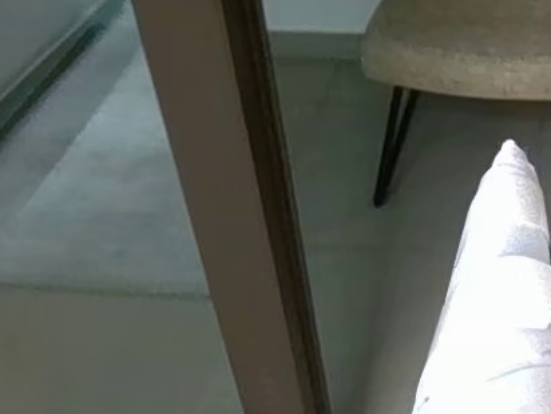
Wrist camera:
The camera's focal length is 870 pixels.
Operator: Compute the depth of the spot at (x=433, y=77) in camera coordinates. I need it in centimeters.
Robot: 176.6 cm
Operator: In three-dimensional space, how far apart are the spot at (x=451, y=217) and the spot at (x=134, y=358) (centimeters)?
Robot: 90.4 cm
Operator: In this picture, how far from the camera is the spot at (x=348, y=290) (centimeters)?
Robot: 178.7 cm
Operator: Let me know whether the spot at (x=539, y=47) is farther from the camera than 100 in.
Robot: no
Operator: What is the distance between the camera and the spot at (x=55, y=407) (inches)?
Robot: 51.2 in
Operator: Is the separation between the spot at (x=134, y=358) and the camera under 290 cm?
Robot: yes
